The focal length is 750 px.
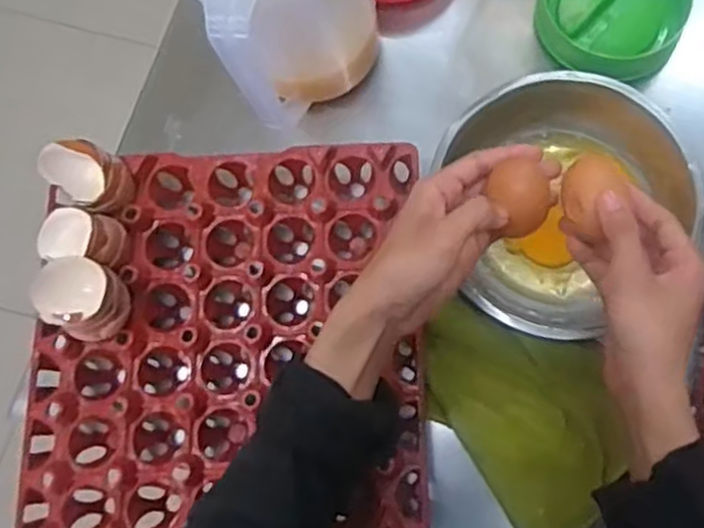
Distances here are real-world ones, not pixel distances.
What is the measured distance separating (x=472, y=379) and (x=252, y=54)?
280mm

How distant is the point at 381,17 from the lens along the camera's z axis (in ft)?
2.12

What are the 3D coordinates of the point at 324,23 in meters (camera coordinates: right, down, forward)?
(-0.017, -0.173, 0.527)

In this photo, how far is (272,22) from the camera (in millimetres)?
467

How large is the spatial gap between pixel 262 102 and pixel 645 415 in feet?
1.06

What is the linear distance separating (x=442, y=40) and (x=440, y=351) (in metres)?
0.29

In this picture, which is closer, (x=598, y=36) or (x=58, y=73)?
(x=598, y=36)

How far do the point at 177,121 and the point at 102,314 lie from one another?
7.92 inches

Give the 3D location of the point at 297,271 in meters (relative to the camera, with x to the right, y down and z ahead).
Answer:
(-0.037, 0.003, 0.580)

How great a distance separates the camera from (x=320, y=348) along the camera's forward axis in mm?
448

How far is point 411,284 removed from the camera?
43.6 cm

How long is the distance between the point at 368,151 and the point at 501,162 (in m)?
0.14

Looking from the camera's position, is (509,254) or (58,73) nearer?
(509,254)

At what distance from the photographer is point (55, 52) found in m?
2.00

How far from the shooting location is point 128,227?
584 millimetres

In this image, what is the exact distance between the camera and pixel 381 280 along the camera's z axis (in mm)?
443

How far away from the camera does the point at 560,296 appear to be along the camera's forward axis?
575mm

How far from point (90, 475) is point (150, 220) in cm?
18.7

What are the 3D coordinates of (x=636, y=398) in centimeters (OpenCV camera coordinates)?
(16.2, 7.6, 41.0)

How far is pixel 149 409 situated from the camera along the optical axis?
0.58 meters
